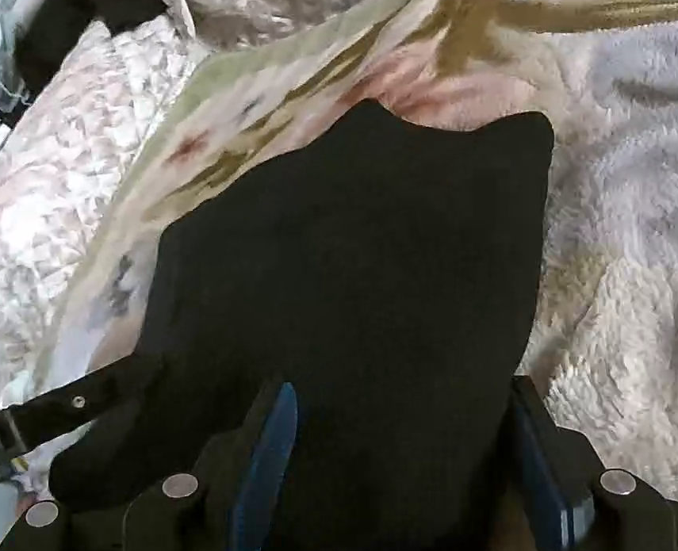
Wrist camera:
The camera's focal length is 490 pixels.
- depth to the point at (x=646, y=27): 6.2 in.
- the point at (x=32, y=437) observed depth: 6.2 in.
- depth at the point at (x=653, y=347): 3.8 in.
